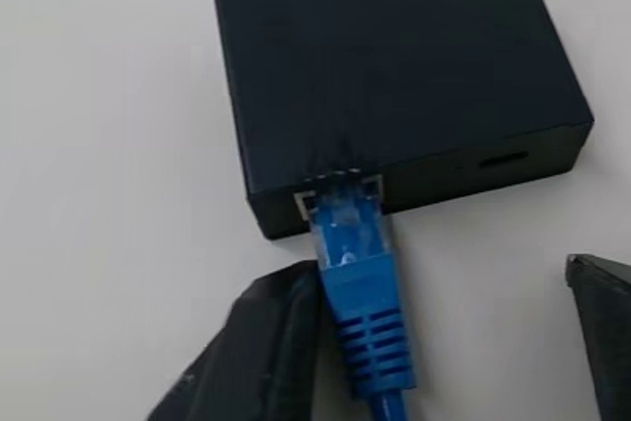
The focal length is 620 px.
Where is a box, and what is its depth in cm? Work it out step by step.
Position in the image: (404, 63)
Endpoints: (233, 109), (560, 44)
Size in the image = sqrt((560 - 233)**2 + (109 - 44)**2) = 333 px
Actual size ~ 5.4 cm
Distance from the camera = focal length * actual size / size in the image = 620 * 5.4 / 333 = 10.1 cm
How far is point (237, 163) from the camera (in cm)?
11.6
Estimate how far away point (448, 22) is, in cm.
10.3
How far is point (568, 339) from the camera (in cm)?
10.2
